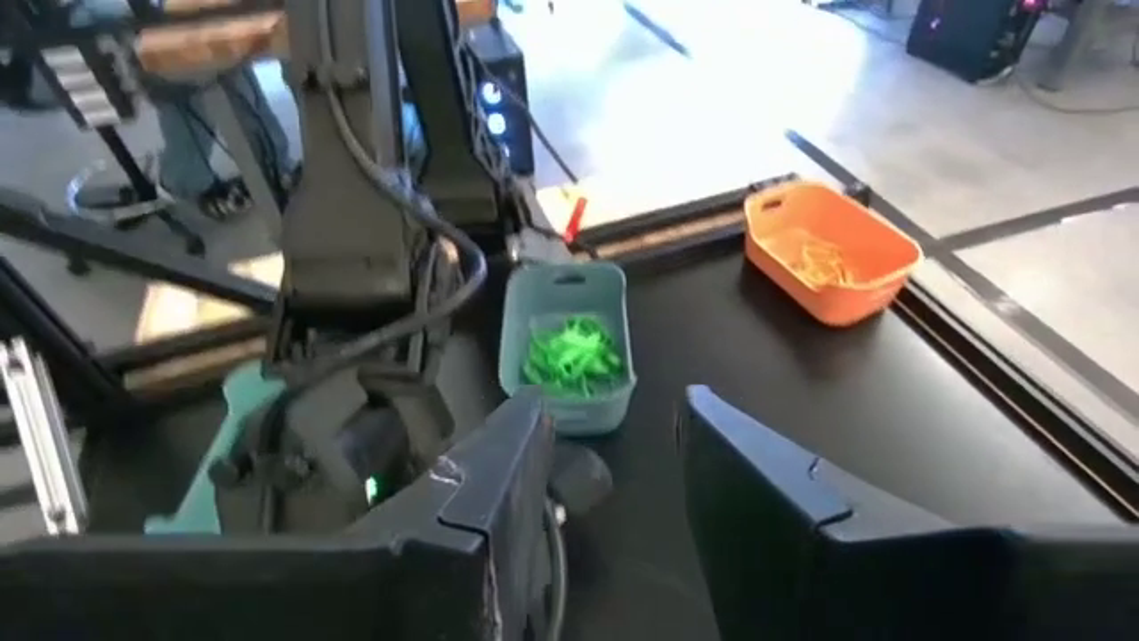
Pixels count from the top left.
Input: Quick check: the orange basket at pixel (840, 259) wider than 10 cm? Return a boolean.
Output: true
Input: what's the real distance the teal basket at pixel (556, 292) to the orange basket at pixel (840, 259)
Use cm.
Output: Straight line: 28.6 cm.
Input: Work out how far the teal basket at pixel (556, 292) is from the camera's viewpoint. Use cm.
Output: Looks like 54.4 cm.
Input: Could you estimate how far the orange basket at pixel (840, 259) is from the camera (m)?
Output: I'd say 0.573 m.
